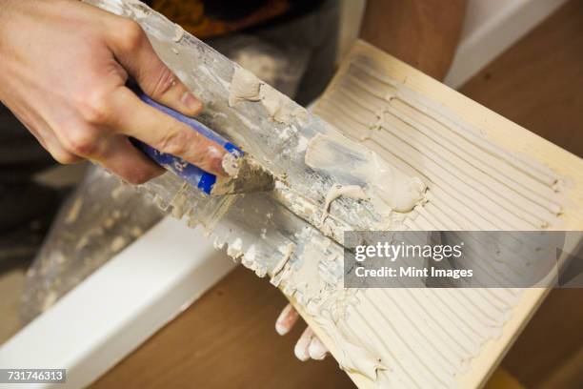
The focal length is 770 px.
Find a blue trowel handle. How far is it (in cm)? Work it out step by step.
Position in the image: (179, 162)
Edges: (138, 94), (215, 178)
Span in the image = √((215 − 138)² + (178 − 94)²) = 114 px
Physical span ≈ 8.0 cm
Depth = focal length × physical span ÷ span in the image = 770 × 8.0 ÷ 114 = 54.0 cm
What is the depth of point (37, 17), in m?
0.54
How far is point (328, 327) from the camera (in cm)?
60.7
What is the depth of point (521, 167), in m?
0.58
